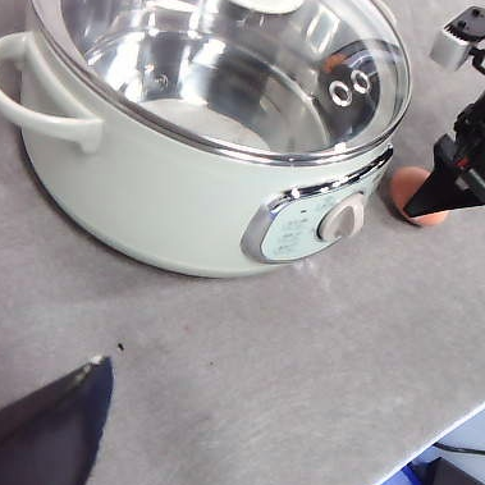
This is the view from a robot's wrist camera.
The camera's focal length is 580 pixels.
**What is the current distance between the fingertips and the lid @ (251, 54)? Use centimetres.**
Approx. 38.3 cm.

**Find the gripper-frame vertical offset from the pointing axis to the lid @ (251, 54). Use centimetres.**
Up by 6.0 cm.

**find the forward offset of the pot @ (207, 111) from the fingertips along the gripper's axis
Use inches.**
Approx. 15.1 in.

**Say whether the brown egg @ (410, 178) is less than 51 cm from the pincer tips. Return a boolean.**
True

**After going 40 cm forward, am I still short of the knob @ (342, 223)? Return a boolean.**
False

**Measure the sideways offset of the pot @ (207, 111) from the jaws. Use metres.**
Left by 0.086 m.

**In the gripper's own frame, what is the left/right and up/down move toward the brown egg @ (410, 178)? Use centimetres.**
Right by 8.7 cm; down by 4.2 cm.

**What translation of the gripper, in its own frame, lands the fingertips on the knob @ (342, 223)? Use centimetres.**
Right by 2.0 cm; down by 3.5 cm; forward by 22.9 cm.

